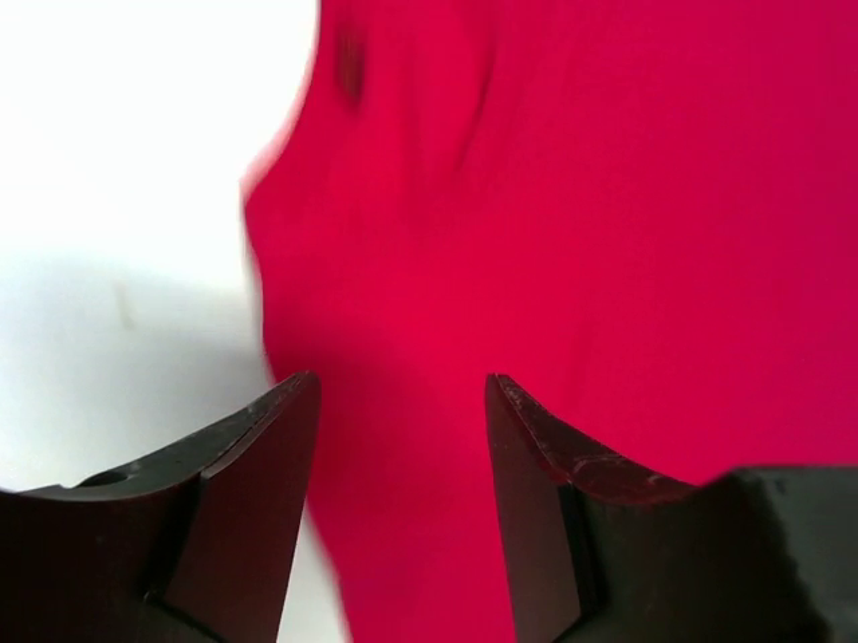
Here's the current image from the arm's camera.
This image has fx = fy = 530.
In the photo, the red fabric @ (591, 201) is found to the right of the gripper.
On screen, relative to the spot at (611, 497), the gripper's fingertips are higher.
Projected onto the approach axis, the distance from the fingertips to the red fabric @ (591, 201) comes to 0.146 meters.
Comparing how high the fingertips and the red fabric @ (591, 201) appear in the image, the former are lower.
